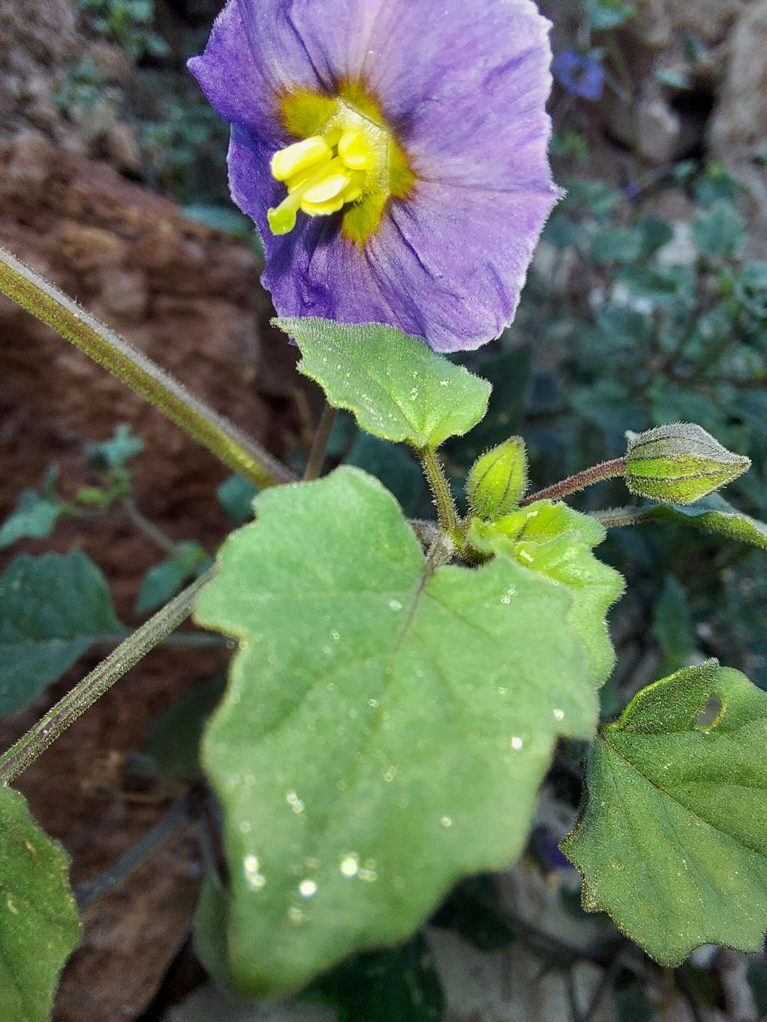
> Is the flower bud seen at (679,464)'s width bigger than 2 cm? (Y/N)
N
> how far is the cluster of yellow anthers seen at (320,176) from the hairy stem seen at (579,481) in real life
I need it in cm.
4.2
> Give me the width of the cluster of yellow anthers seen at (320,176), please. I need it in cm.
0.8
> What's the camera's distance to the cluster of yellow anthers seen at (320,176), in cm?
10.3
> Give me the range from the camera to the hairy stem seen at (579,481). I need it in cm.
10.1
